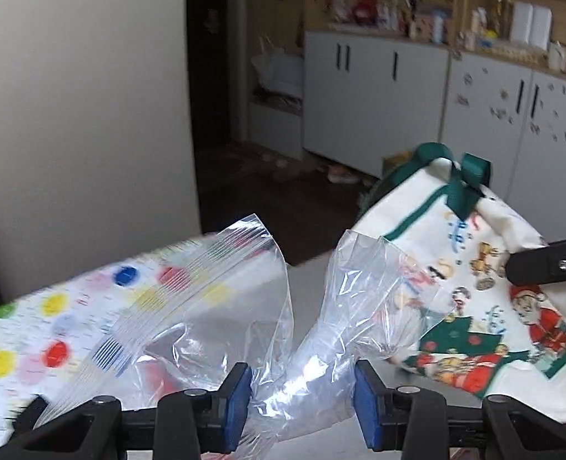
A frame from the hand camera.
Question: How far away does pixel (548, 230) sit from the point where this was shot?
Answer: ~158.0 cm.

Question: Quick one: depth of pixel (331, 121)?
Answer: ~246.5 cm.

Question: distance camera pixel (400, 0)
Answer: ~214.4 cm.

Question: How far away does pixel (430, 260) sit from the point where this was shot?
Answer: ~22.3 cm.

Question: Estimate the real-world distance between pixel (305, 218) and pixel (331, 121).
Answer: ~64.4 cm.

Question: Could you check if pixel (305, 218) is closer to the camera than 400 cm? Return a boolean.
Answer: True

